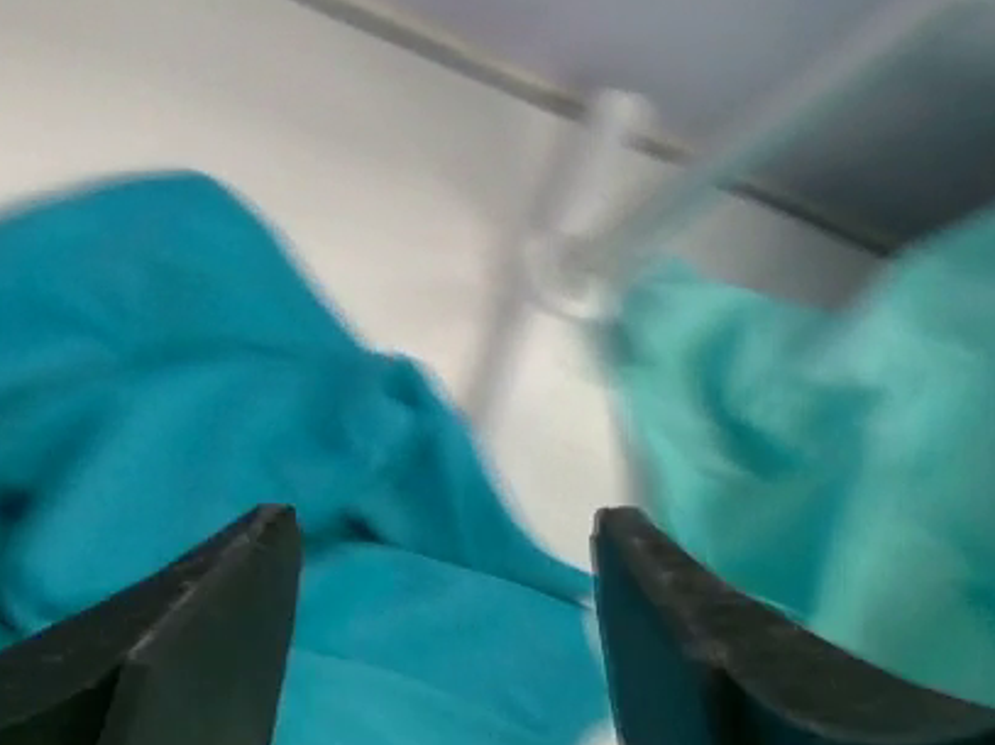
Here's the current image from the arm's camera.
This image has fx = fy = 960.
Measured left/right from the fingertips, the cloth located at (116, 367) sits 124 mm to the left.
Looking down the gripper's axis, the fingertips are behind the cloth located at (116, 367) by 149 mm.
